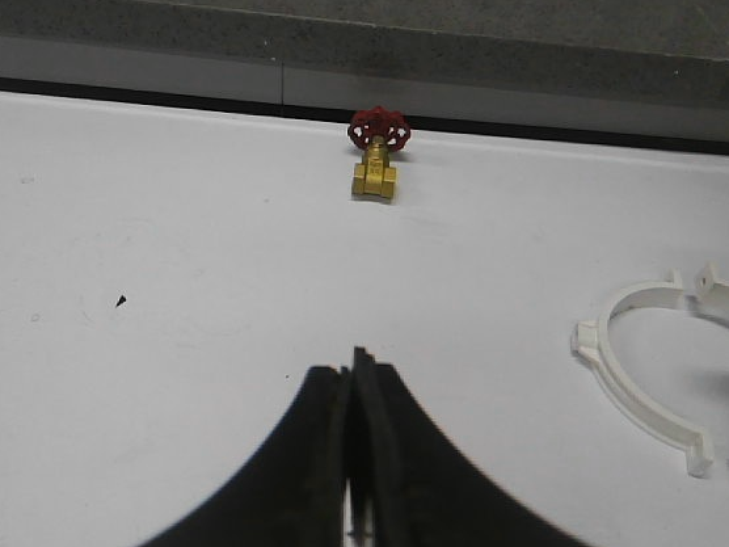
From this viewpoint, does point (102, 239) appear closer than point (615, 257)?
Yes

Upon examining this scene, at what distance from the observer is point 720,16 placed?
0.578m

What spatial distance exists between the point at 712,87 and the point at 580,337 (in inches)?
10.87

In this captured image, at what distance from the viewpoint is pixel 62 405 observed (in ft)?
1.195

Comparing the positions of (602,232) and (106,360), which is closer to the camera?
(106,360)

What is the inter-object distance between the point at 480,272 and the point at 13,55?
0.433m

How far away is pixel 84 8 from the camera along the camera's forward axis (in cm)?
50.3

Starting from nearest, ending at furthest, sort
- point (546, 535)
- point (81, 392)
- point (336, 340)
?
point (546, 535) → point (81, 392) → point (336, 340)

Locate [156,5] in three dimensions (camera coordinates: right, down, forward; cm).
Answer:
(-16.3, -21.0, 50.0)

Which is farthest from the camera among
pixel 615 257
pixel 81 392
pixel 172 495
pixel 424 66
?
pixel 424 66

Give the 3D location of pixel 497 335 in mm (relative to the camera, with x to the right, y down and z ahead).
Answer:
(89, 41, 432)

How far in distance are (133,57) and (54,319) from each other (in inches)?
9.93

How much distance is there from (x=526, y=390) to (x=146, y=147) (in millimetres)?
354

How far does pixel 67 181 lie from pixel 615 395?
0.418m

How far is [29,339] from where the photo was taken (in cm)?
39.2

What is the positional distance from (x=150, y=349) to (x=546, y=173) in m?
0.356

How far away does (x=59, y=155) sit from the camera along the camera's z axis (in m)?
0.511

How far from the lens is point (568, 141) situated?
1.956 feet

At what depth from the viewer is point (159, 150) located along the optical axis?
52.9 centimetres

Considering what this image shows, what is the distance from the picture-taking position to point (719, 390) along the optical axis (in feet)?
1.373

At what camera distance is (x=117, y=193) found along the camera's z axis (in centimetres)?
48.9

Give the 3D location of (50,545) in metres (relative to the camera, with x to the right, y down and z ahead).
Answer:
(-0.152, 0.131, 0.313)

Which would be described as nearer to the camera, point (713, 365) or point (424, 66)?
point (713, 365)
